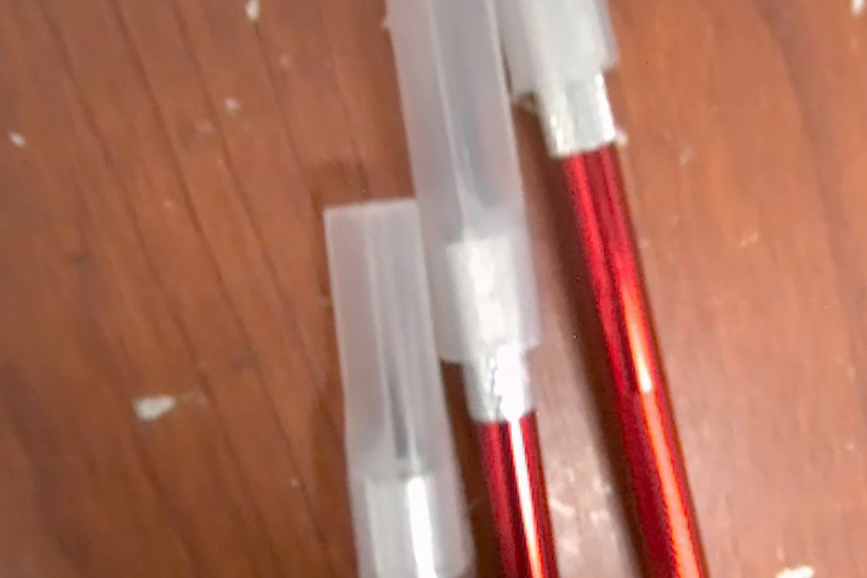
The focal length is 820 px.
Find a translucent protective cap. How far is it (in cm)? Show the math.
Location: (393, 383)
Opposite edges: (345, 433), (447, 420)
Span in the image = √((447 - 345)² + (433 - 420)²) = 103 px
True span ≈ 1.2 cm
Depth = focal length · true span / span in the image = 820 · 1.2 / 103 = 9.6 cm
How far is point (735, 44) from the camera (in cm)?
11.0
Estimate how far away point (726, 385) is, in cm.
11.5
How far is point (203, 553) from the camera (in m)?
0.097
